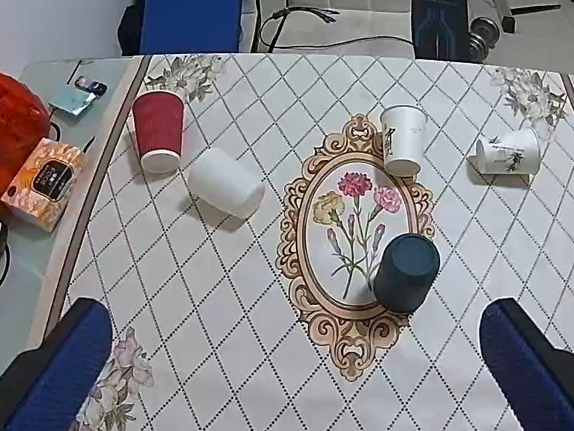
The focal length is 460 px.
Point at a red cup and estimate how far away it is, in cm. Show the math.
Pixel: (157, 130)
Edges: (155, 175), (158, 90)
Size in the image = √((158 − 155)² + (175 − 90)²) = 85 px
Real size ≈ 13.3 cm
Distance = focal length × real size / size in the image = 460 × 13.3 / 85 = 72.0 cm
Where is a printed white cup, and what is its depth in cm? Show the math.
Pixel: (403, 138)
Edges: (401, 105), (409, 179)
Size in the image = √((409 − 401)² + (179 − 105)²) = 74 px
Real size ≈ 10.9 cm
Distance = focal length × real size / size in the image = 460 × 10.9 / 74 = 67.8 cm
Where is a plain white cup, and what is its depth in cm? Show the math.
Pixel: (225, 181)
Edges: (190, 162), (256, 210)
Size in the image = √((256 − 190)² + (210 − 162)²) = 82 px
Real size ≈ 11.2 cm
Distance = focal length × real size / size in the image = 460 × 11.2 / 82 = 62.8 cm
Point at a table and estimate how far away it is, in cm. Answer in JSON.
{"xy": [214, 331], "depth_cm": 55.1}
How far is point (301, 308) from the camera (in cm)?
56.3
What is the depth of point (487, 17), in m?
2.041
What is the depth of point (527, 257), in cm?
57.5
